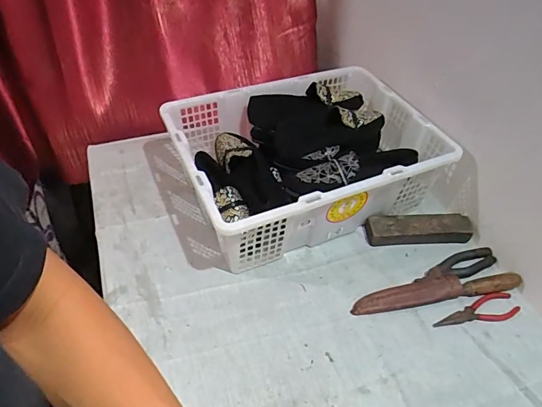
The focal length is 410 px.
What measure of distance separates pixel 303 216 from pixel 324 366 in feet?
0.76

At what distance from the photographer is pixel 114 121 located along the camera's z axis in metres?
1.00

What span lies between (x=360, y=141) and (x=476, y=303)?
35.4 cm

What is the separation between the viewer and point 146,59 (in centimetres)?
100.4

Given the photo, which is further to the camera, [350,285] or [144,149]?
[144,149]

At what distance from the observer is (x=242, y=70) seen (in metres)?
1.06

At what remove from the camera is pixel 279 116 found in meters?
0.85

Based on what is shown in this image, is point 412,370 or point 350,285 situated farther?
point 350,285

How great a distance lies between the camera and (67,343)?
1.041 ft

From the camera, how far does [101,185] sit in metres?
0.88

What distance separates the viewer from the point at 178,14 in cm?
97.0

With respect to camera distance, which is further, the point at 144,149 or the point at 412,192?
the point at 144,149

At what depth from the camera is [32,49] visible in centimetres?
92.0

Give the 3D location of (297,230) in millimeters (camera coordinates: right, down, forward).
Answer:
(45, 46, 708)

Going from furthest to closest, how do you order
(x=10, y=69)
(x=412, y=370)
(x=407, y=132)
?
(x=10, y=69) > (x=407, y=132) > (x=412, y=370)

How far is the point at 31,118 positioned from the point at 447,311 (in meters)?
1.05

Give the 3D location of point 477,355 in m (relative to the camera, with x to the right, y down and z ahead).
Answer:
(0.320, 0.235, 0.640)

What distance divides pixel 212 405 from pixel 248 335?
117 mm

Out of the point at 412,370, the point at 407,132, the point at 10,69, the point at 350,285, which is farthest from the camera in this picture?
the point at 10,69

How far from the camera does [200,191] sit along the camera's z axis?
0.66 m

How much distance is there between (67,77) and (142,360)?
0.82m

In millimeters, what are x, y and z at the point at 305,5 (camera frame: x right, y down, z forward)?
(82, -479, 998)

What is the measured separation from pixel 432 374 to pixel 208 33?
0.89 meters
